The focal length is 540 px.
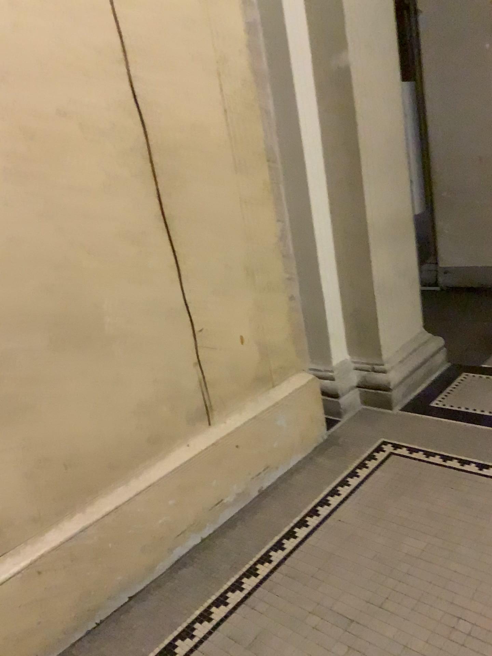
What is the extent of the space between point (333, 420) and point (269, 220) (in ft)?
3.88

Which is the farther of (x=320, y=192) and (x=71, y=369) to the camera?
(x=320, y=192)

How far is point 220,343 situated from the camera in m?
2.34

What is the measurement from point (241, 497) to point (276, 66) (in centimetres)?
209

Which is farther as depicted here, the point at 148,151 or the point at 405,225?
the point at 405,225

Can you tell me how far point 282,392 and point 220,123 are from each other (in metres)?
1.23

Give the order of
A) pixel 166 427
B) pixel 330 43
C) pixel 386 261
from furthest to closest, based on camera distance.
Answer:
pixel 386 261, pixel 330 43, pixel 166 427

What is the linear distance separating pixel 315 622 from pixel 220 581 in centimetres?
39

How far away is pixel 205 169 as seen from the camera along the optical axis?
87.2 inches

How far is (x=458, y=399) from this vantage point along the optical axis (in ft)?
9.88

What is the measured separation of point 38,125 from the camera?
5.53 ft

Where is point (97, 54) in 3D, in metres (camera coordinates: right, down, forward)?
(-0.49, -0.89, 1.83)

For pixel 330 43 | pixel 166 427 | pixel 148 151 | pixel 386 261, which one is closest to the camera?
pixel 148 151

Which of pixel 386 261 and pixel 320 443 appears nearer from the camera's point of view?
pixel 320 443

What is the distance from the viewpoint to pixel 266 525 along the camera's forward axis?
2225 mm

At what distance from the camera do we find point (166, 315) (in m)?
2.11

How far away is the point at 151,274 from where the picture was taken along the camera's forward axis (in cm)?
205

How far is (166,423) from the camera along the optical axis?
2.15 meters

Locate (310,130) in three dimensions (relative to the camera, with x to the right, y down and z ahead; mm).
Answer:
(339, -987, 2830)

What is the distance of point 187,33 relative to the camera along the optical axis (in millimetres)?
2102

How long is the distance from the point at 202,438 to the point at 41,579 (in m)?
0.78

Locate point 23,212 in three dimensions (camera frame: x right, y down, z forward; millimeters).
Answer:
(-679, -331, 1668)

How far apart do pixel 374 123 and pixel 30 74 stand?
6.12ft
